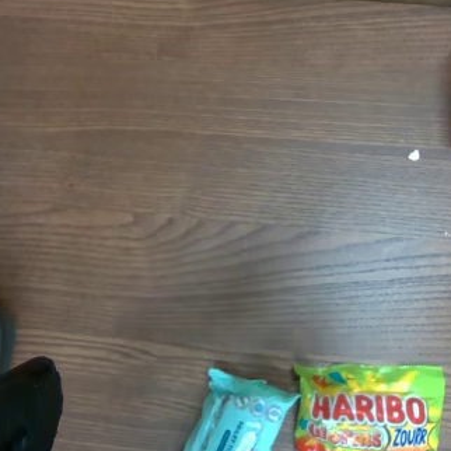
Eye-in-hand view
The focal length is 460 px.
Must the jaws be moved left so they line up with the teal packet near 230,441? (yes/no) Yes.
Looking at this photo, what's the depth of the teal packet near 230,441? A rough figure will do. Around 39 centimeters.
